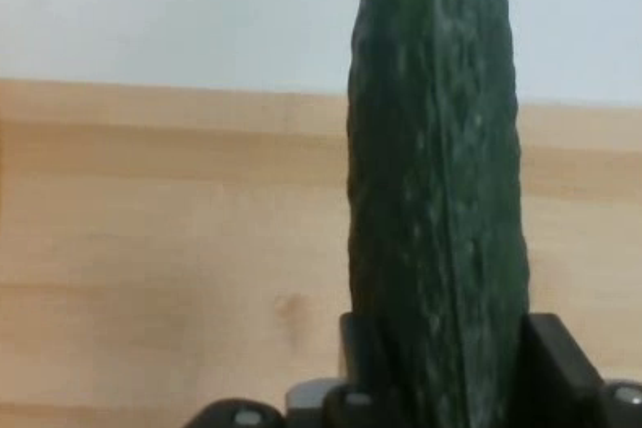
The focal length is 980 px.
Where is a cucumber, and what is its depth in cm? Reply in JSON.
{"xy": [436, 244], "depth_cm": 16.2}
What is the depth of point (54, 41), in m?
0.432
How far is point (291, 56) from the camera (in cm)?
43.7
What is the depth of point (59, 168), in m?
0.407
